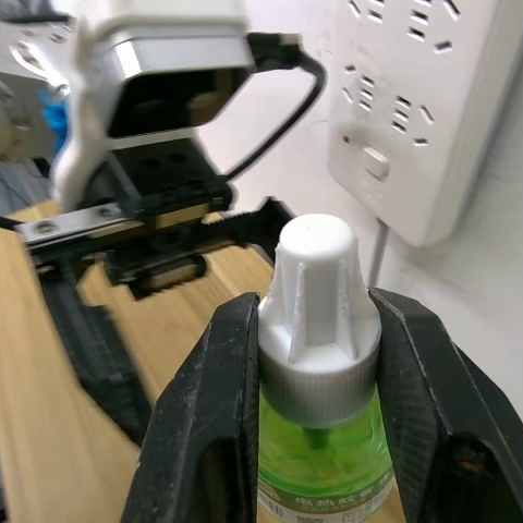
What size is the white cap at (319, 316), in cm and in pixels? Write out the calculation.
Actual span ≈ 4.3 cm
Edges: (319, 215), (319, 427)
Span in pixels = 427 − 215 = 212 px
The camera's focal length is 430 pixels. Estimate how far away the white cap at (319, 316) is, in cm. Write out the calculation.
Depth = focal length × actual span / span in pixels = 430 × 4.3 / 212 = 8.7 cm
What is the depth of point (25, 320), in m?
0.403
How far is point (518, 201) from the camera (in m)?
0.194
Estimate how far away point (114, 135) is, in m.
0.145
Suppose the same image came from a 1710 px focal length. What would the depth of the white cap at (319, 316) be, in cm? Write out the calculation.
Depth = focal length × actual span / span in pixels = 1710 × 4.3 / 212 = 34.7 cm
